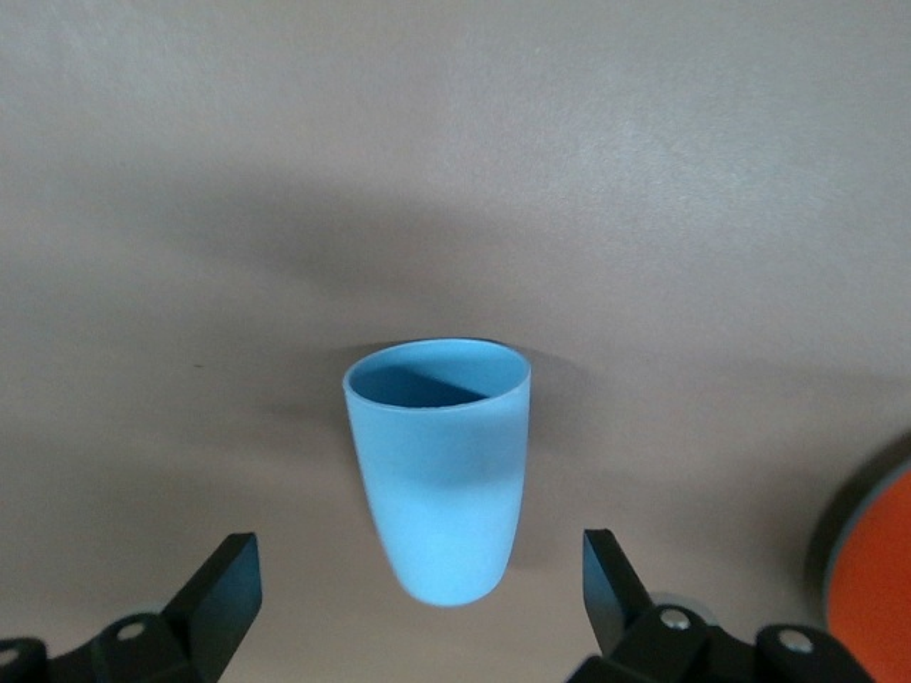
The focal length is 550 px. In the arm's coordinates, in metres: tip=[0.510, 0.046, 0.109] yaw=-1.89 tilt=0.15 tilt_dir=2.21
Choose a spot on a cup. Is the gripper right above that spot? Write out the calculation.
Cup: pixel (443, 483)
Where the gripper would land: (441, 465)
Offset right in the picture ≈ 0.001 m
Offset up in the picture ≈ -0.008 m
Picture right, in the arm's axes = (cos(yaw), sin(yaw)) = (cos(-1.89), sin(-1.89)) = (-0.314, -0.949)
Picture up, in the arm's axes = (-sin(yaw), cos(yaw)) = (0.949, -0.314)
Move = offset right × picture right + offset up × picture up = 0.001 × (-0.314, -0.949) + (-0.008) × (0.949, -0.314) = (-0.008, 0.002) m
New position = tip + move = (0.510, 0.046) + (-0.008, 0.002) = (0.502, 0.048) m
Length of the move = √((-0.008)² + 0.002²) = 0.008 m
Lined up (within 0.02 m)? 0.008 < 0.02, so yes
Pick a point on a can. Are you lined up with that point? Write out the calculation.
Can: pixel (873, 578)
Where the gripper would land: (441, 465)
Offset right in the picture ≈ 0.188 m
Offset up in the picture ≈ -0.062 m
Picture right, in the arm's axes = (cos(yaw), sin(yaw)) = (cos(-1.89), sin(-1.89)) = (-0.314, -0.949)
Picture up, in the arm's axes = (-sin(yaw), cos(yaw)) = (0.949, -0.314)
Move = offset right × picture right + offset up × picture up = 0.188 × (-0.314, -0.949) + (-0.062) × (0.949, -0.314) = (-0.118, -0.159) m
New position = tip + move = (0.510, 0.046) + (-0.118, -0.159) = (0.392, -0.113) m
Length of the move = √((-0.118)² + (-0.159)²) = 0.198 m
Lined up (within 0.02 m)? 0.198 ≥ 0.02, so no
